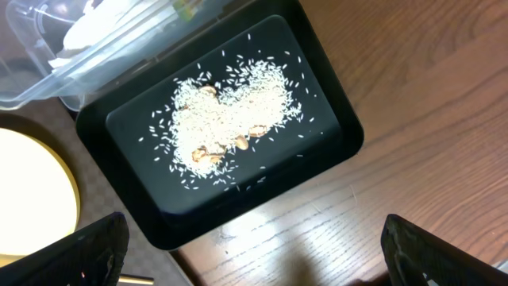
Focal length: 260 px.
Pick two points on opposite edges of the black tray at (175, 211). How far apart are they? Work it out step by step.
Physical size ≈ 27.5 cm
Edge pixels: (110, 180), (330, 65)
Size in pixels = sqrt((330 - 110)^2 + (180 - 65)^2) = 248 px
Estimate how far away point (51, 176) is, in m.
0.322
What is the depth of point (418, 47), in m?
0.292
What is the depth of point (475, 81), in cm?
29.8
